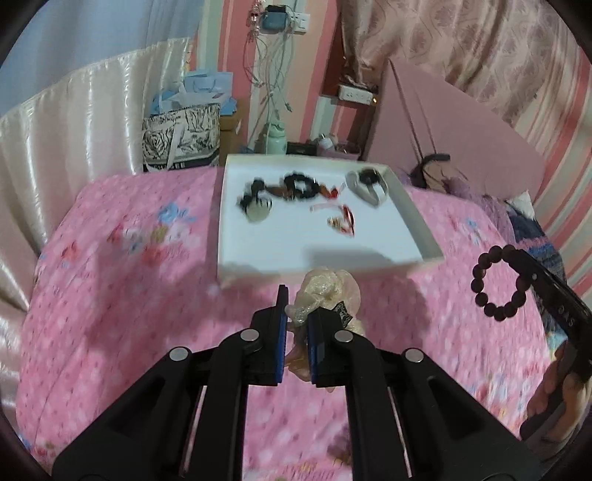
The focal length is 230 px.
- camera proximity the spot at pixel (x=245, y=218) vs the bed near (x=147, y=296): the bed near (x=147, y=296)
- the spot at pixel (x=278, y=124) camera distance: 87.9 cm
- depth at the spot at pixel (x=158, y=236): 27.0 cm
- the spot at pixel (x=396, y=217) depth estimate: 39.3 cm
- the spot at pixel (x=147, y=196) distance from viewpoint: 31.7 cm
- the spot at pixel (x=363, y=126) depth value: 96.1 cm
- straight-line distance the bed near (x=147, y=296) to the spot at pixel (x=245, y=218): 17.6 cm
- the spot at pixel (x=366, y=63) observed depth: 77.0 cm
